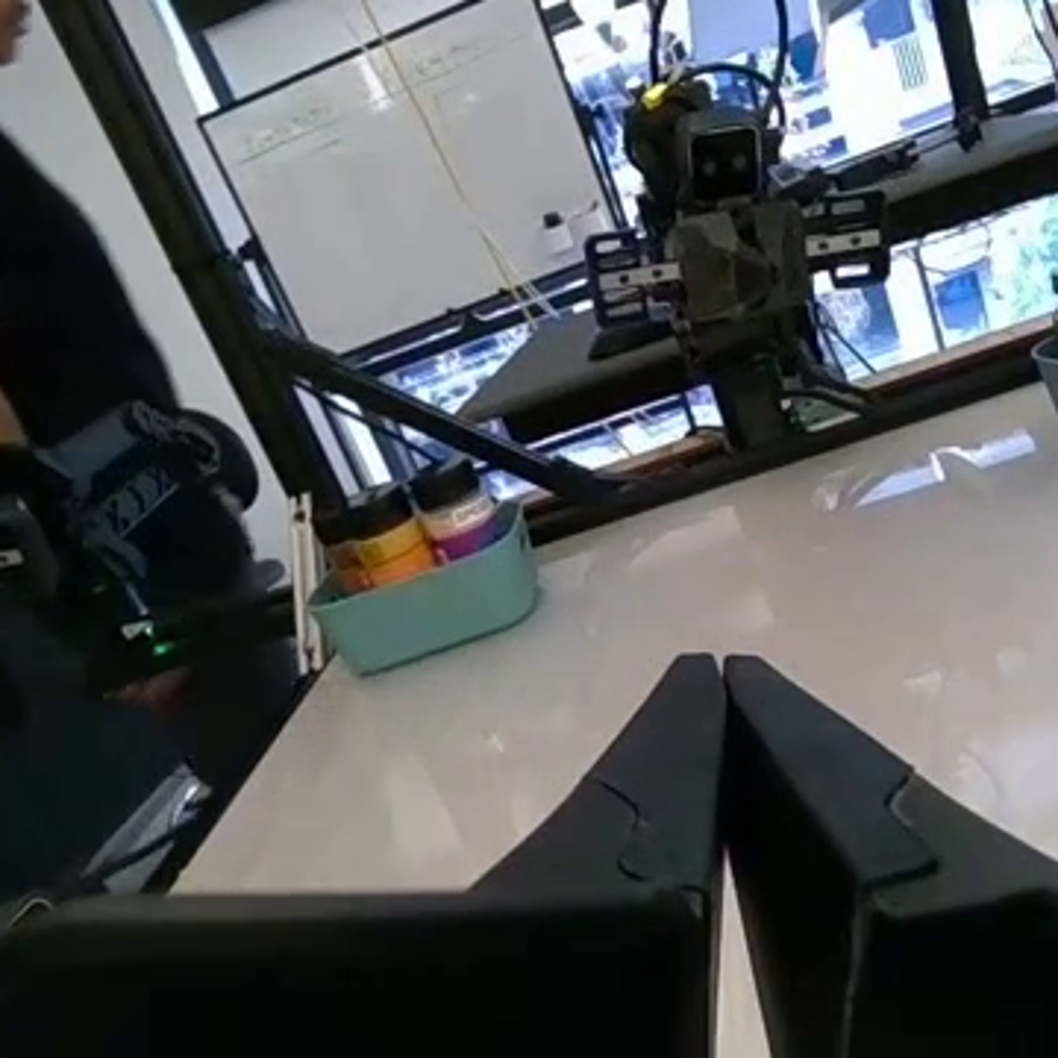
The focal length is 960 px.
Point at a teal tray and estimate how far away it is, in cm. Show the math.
Pixel: (415, 618)
Edges: (330, 642), (532, 554)
Apparent size = √((532 - 330)² + (642 - 554)²) = 220 px
Actual size ≈ 14.8 cm
Depth = focal length × actual size / apparent size = 960 × 14.8 / 220 = 64.6 cm
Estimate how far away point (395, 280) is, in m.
3.431
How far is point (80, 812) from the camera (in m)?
2.463
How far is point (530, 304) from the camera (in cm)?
343.9
